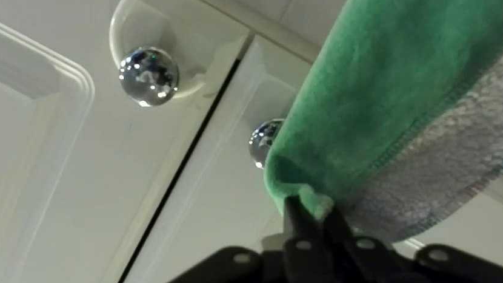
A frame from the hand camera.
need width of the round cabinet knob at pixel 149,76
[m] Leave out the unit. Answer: 0.031
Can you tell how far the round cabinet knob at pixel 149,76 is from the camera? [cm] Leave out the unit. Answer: 23.5
